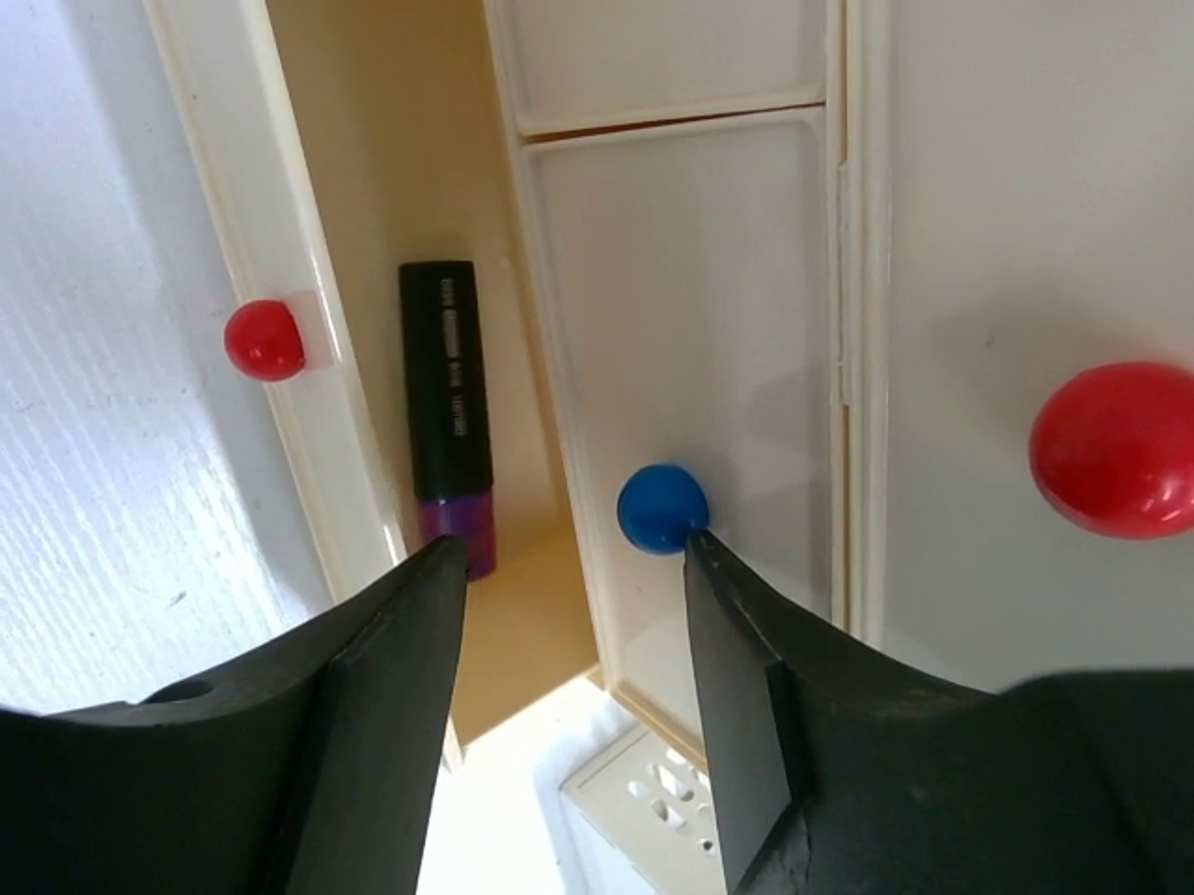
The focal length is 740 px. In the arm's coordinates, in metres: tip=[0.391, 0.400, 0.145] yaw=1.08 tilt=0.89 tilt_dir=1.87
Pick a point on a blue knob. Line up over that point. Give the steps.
Blue knob: at (661, 502)
Going straight down, the gripper lands at: (355, 441)
Gap right in the picture ≈ 0.016 m
Gap up in the picture ≈ 0.008 m, after correcting for the viewing angle (in raw pixels, the point is below the landing spot)
Picture right, in the arm's axes = (cos(yaw), sin(yaw)) = (cos(1.08), sin(1.08)) = (0.471, 0.882)
Picture up, in the arm's axes = (-sin(yaw), cos(yaw)) = (-0.882, 0.471)
Move = gap right × picture right + gap up × picture up = 0.016 × (0.471, 0.882) + 0.008 × (-0.882, 0.471) = (0.000, 0.018) m
Goal = tip + move = (0.391, 0.400) + (0.000, 0.018) = (0.391, 0.418) m
Length of the move = √(0.000² + 0.018²) = 0.018 m
Lined up before the move (within 0.02 m)? 0.018 < 0.02, so yes
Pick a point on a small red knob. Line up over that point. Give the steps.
Small red knob: at (263, 344)
Going straight down, the gripper lands at: (355, 441)
Gap right in the picture ≈ -0.034 m
Gap up in the picture ≈ 0.038 m
Picture right, in the arm's axes = (cos(yaw), sin(yaw)) = (cos(1.08), sin(1.08)) = (0.471, 0.882)
Picture up, in the arm's axes = (-sin(yaw), cos(yaw)) = (-0.882, 0.471)
Move = gap right × picture right + gap up × picture up = -0.034 × (0.471, 0.882) + 0.038 × (-0.882, 0.471) = (-0.050, -0.012) m
Goal = tip + move = (0.391, 0.400) + (-0.050, -0.012) = (0.341, 0.388) m
Length of the move = √((-0.050)² + (-0.012)²) = 0.051 m
Lined up before the move (within 0.02 m)? 0.051 ≥ 0.02, so no
